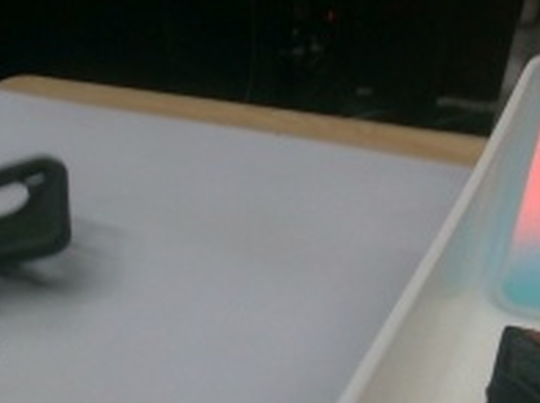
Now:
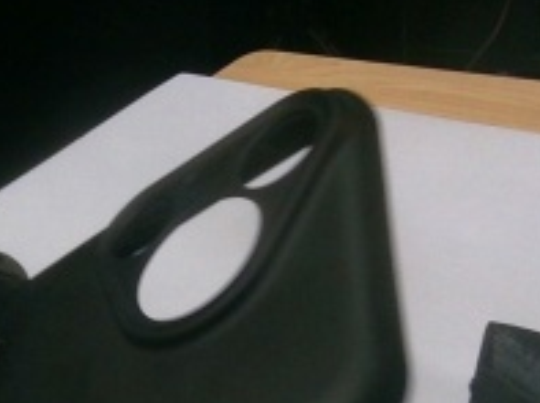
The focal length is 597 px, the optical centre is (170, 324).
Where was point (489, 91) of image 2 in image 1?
[190, 106]
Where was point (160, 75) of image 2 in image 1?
out of view
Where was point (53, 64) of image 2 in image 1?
out of view
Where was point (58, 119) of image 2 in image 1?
out of view
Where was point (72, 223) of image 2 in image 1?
out of view
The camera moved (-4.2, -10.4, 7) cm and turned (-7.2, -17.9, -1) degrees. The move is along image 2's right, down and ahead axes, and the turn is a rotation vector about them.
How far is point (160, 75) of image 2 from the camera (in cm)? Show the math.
Match in image 1: out of view, so can't triangulate
Depth by eye ≈ 132.2 cm
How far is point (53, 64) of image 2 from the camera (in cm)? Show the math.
Match in image 1: out of view, so can't triangulate
Depth by eye ≈ 112.4 cm
